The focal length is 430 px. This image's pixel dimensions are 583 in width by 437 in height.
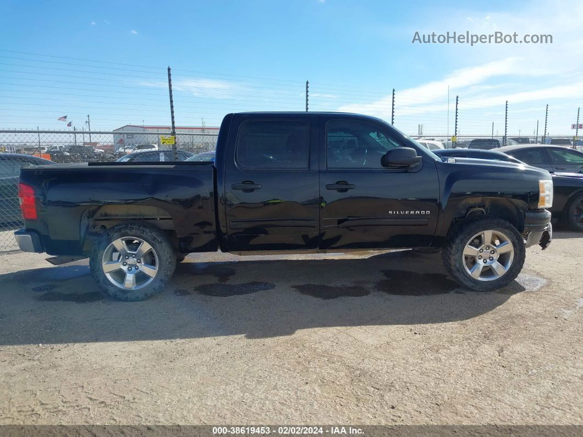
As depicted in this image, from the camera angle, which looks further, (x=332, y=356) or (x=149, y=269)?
(x=149, y=269)

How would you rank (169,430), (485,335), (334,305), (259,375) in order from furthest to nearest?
(334,305), (485,335), (259,375), (169,430)

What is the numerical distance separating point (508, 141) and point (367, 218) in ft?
70.7

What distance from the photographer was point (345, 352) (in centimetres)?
337

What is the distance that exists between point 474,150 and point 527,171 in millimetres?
4366

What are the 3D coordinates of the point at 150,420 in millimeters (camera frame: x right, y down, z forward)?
(-839, 1205, 2563)

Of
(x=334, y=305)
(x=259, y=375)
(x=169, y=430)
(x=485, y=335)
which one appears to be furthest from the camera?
(x=334, y=305)

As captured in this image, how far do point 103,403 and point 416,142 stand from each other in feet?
12.8

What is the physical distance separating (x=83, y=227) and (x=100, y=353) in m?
1.60

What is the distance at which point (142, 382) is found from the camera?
2.99 meters

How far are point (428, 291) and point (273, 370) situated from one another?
236 centimetres

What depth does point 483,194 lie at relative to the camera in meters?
4.65

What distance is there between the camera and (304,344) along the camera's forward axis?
3518 millimetres

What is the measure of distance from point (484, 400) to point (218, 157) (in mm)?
3246

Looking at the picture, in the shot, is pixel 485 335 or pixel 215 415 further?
pixel 485 335

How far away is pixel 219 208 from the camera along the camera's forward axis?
449 centimetres

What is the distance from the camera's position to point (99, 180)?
4.37 meters

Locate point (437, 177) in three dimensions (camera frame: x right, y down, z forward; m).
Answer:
(1.57, -0.44, 4.62)

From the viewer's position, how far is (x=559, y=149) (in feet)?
32.7

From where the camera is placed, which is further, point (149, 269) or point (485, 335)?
point (149, 269)

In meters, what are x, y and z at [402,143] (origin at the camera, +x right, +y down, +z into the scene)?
(1.22, -0.82, 4.69)

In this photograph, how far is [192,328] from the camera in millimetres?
3869

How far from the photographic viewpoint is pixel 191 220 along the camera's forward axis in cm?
450
